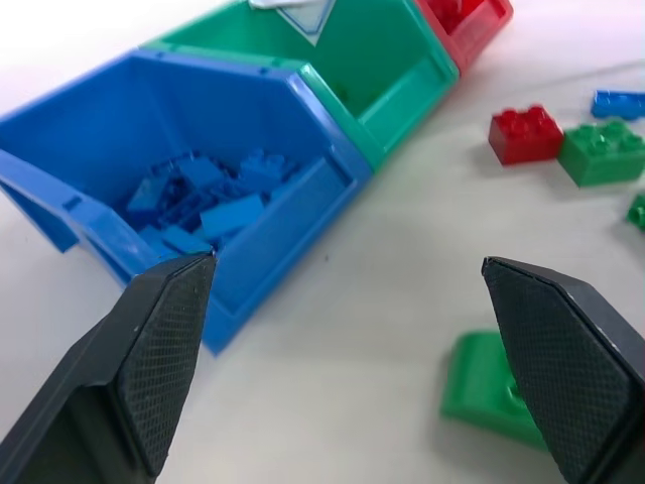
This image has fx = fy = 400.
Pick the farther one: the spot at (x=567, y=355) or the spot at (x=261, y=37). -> spot at (x=261, y=37)
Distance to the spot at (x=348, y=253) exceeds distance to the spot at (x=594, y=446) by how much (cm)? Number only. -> 15.4
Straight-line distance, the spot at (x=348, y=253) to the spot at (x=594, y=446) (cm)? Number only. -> 15.9
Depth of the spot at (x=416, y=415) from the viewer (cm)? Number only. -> 15.0
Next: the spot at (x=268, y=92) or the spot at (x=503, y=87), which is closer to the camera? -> spot at (x=268, y=92)
